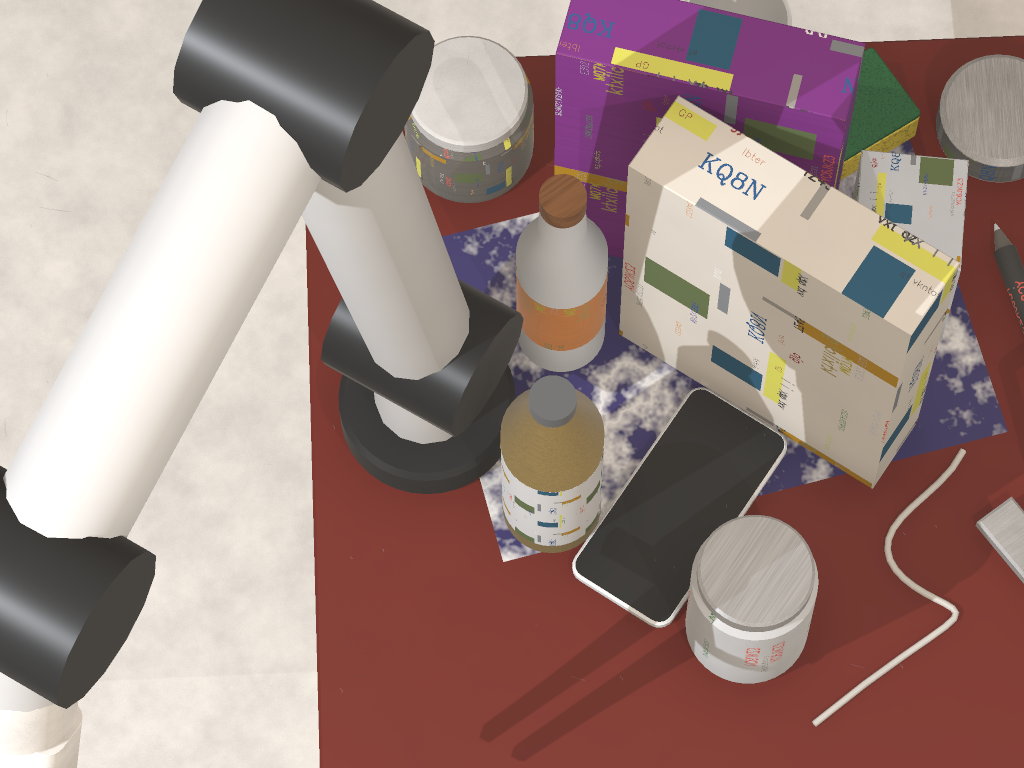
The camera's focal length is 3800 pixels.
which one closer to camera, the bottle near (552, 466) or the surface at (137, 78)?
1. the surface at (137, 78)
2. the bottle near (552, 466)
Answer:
2. the bottle near (552, 466)
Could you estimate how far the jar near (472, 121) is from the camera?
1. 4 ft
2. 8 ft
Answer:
2. 8 ft
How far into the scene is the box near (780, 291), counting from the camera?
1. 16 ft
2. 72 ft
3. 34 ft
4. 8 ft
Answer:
4. 8 ft
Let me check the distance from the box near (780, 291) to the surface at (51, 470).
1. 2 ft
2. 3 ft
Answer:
1. 2 ft
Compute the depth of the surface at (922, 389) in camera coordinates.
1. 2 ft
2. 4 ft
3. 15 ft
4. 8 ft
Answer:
4. 8 ft
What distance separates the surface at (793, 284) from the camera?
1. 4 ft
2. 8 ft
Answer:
2. 8 ft
